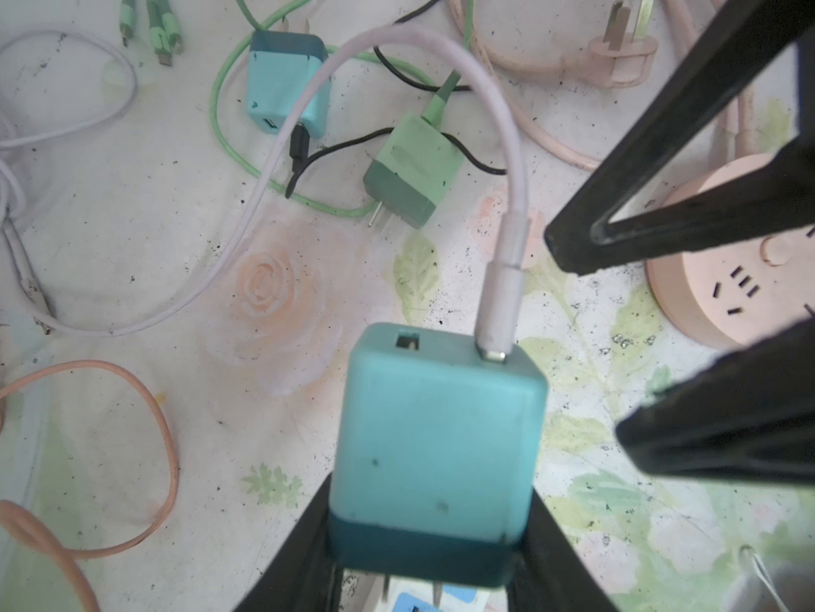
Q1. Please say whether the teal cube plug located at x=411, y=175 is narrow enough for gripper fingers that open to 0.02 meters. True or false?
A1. false

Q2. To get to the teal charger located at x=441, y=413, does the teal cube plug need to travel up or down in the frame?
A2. down

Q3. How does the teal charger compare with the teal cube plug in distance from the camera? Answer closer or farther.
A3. closer

